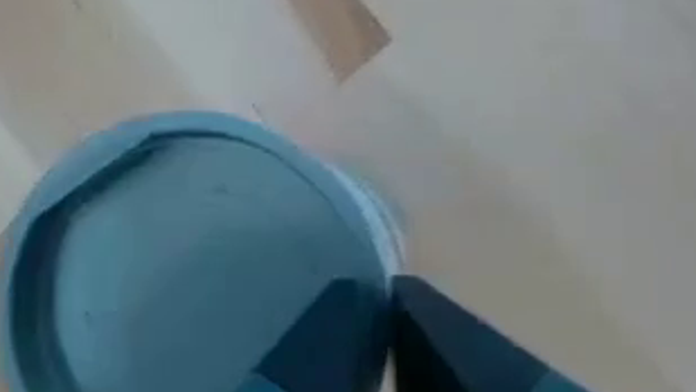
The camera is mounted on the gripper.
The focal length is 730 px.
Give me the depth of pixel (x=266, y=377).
7.3 cm
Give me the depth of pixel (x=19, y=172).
17.6 cm
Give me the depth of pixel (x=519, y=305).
15.7 cm
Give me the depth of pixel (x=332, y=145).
16.4 cm
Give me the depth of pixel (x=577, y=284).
15.5 cm
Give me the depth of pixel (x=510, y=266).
15.8 cm
